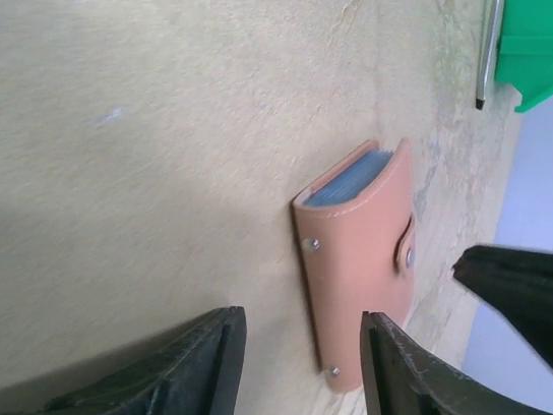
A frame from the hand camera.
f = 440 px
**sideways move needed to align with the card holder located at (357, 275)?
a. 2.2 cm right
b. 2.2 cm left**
a

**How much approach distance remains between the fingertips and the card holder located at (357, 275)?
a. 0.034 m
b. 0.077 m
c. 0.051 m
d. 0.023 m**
a

